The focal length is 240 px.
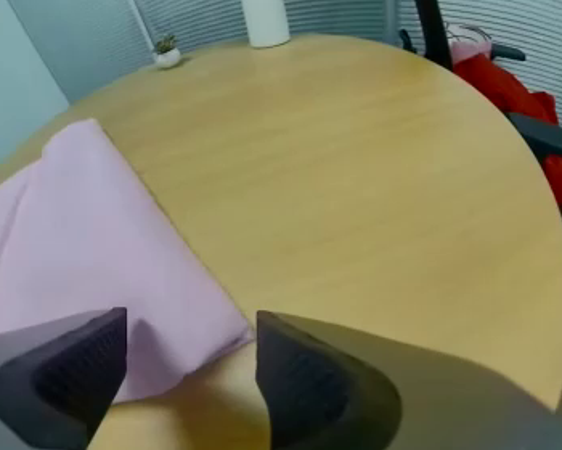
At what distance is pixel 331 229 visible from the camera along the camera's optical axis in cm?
16.8

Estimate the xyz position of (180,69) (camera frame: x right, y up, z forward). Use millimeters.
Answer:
(-210, 362, 458)

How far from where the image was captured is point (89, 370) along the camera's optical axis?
0.055 m

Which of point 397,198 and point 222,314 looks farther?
point 397,198

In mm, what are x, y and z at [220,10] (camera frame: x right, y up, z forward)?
(-178, 883, 763)

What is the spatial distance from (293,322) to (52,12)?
1.885 meters

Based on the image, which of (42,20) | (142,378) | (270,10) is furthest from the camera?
(42,20)

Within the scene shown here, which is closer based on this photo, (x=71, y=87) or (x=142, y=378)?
(x=142, y=378)

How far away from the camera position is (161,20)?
2.594 ft

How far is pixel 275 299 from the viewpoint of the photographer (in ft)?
0.462

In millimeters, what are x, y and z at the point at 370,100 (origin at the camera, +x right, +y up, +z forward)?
(109, 136, 268)

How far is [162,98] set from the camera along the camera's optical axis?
1.154ft

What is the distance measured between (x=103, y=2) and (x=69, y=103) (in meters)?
0.997

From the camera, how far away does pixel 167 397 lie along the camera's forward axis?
4.23 inches

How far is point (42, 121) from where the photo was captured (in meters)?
1.092

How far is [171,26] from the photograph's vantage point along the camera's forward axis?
82.0 centimetres

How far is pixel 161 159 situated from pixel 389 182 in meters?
0.218

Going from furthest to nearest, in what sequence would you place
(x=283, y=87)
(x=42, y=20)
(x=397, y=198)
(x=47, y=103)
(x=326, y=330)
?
(x=47, y=103)
(x=42, y=20)
(x=283, y=87)
(x=397, y=198)
(x=326, y=330)

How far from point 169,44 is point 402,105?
0.527m

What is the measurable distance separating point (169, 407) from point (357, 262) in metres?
0.131

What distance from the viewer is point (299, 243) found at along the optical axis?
163mm

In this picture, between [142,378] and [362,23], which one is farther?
[362,23]

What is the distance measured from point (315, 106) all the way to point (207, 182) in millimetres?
157
